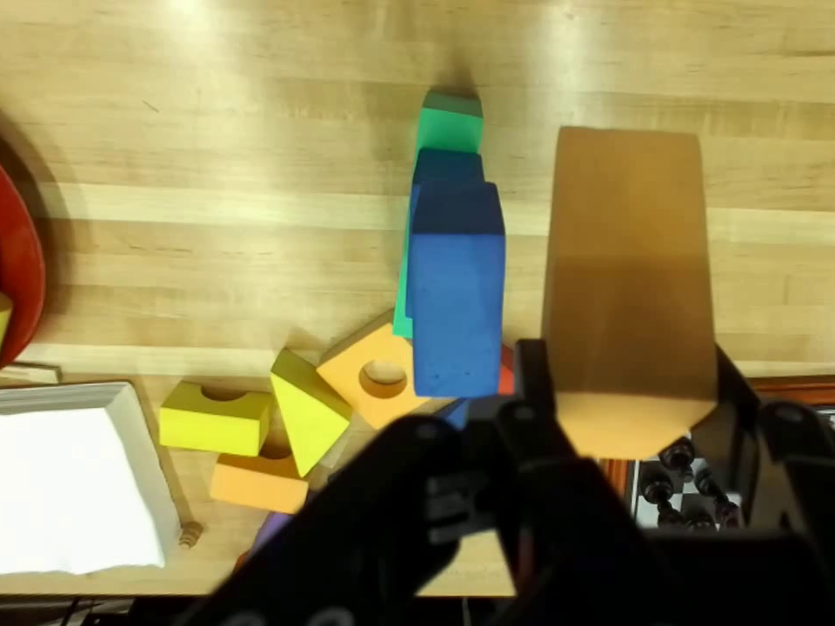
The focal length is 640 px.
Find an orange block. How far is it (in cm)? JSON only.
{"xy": [630, 227], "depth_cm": 16.4}
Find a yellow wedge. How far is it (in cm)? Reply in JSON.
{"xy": [311, 412], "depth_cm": 48.9}
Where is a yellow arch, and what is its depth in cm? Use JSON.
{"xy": [215, 426], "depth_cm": 49.2}
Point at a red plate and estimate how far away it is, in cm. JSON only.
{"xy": [23, 262], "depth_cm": 44.9}
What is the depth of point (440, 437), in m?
0.12
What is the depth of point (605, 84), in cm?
43.4
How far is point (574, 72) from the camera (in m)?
0.43
